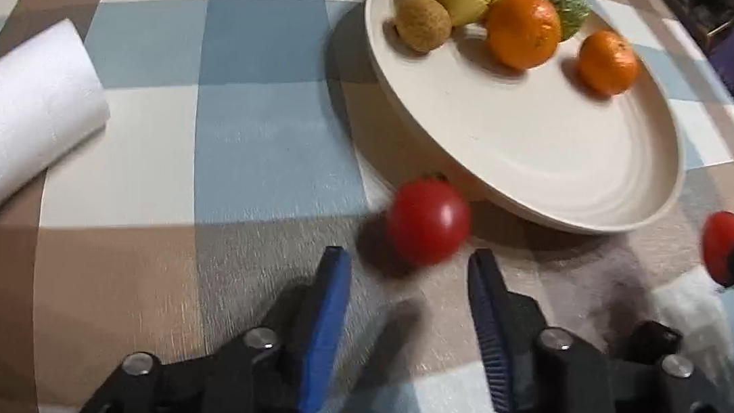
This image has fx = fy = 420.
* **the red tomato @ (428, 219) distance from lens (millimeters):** 132
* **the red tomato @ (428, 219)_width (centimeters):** 2.8
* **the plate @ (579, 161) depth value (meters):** 0.206
